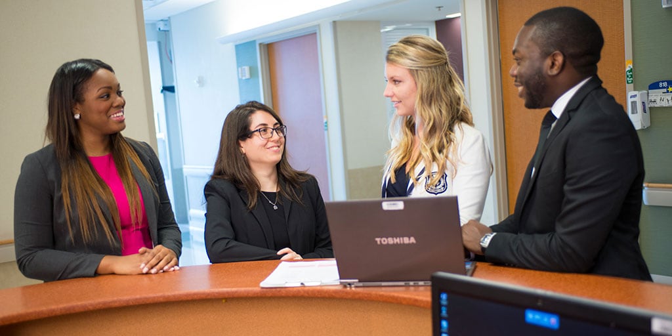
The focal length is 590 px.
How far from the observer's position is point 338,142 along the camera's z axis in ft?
22.1

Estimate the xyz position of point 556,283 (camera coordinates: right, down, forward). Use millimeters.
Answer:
(558, 294, 1489)

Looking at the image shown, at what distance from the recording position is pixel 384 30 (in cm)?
703

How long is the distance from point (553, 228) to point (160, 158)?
27.4 feet

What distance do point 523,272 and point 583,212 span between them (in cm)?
25

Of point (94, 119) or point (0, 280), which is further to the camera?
point (0, 280)

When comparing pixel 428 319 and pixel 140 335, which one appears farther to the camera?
pixel 140 335

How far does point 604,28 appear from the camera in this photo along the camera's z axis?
4.07 metres

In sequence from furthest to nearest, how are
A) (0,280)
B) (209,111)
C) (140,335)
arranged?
(209,111)
(0,280)
(140,335)

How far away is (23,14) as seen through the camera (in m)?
3.40

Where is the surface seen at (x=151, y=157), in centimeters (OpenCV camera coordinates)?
(-79, -5, 250)

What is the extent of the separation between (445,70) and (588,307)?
5.67 ft

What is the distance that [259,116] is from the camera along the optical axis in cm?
251

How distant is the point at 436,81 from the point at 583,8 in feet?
7.94

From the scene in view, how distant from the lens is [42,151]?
215 cm

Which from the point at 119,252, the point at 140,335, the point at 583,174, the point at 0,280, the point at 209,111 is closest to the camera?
the point at 583,174

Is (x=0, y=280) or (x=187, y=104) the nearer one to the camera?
(x=0, y=280)

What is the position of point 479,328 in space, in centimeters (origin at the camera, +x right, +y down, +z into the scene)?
(22, 25, 91)

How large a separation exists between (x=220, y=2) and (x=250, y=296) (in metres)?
6.55

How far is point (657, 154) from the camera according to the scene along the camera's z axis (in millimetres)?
3641

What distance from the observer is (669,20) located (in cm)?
349

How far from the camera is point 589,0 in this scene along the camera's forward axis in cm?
413

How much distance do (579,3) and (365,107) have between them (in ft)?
9.89
